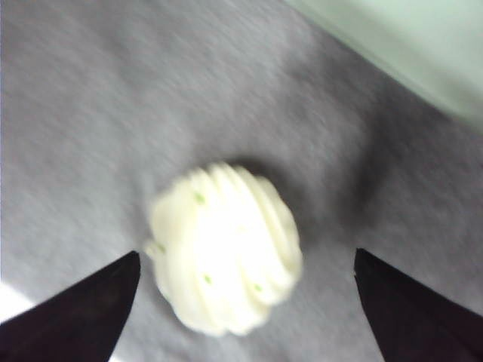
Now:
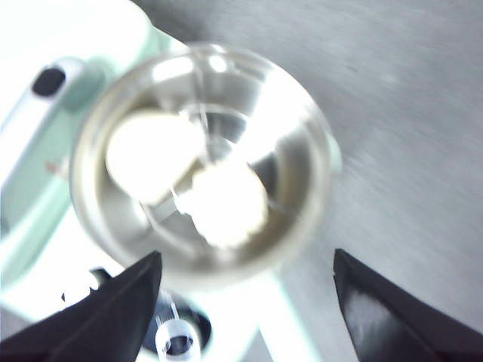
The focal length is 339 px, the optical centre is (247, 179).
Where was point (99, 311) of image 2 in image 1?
on the gripper
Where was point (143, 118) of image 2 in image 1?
out of view
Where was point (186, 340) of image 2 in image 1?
out of view
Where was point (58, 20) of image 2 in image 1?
out of view
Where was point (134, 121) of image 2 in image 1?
out of view
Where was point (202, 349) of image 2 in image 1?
out of view
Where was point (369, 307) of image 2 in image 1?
on the gripper
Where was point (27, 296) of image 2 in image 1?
out of view
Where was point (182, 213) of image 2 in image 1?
out of view
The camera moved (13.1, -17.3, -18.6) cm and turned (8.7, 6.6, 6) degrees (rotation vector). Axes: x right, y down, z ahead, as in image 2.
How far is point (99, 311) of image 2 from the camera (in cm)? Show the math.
Match in image 1: it moves with the camera, so can't triangulate
Depth ~ 8.2 cm
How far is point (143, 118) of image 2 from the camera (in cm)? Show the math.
Match in image 1: out of view, so can't triangulate
Depth ~ 20.6 cm
